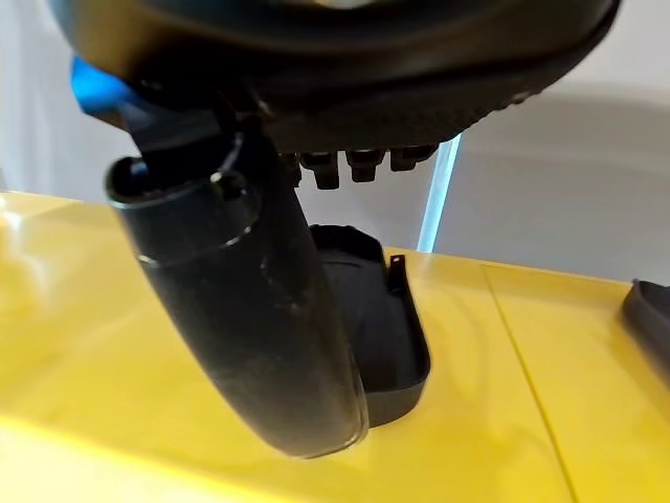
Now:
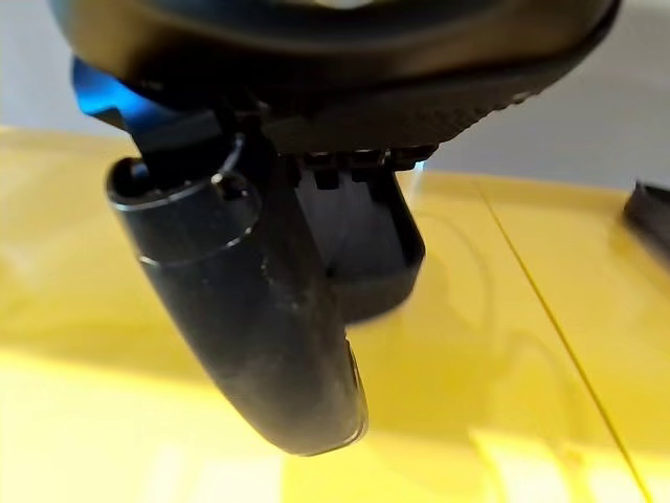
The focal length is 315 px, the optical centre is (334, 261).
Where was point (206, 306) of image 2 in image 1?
on the gripper
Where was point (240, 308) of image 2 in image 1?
on the gripper
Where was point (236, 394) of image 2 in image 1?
on the gripper
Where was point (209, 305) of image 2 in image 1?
on the gripper
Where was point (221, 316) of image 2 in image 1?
on the gripper
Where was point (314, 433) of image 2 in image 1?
on the gripper
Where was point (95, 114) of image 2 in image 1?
on the gripper
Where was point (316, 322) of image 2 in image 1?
on the gripper
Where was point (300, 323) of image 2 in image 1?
on the gripper
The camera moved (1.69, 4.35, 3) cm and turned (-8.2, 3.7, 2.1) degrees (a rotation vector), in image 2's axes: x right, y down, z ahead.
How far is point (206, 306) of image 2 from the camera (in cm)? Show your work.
In image 1: it moves with the camera, so can't triangulate
Depth by eye: about 5.8 cm
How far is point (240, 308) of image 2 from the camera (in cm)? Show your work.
In image 1: it moves with the camera, so can't triangulate
Depth by eye: about 6.0 cm
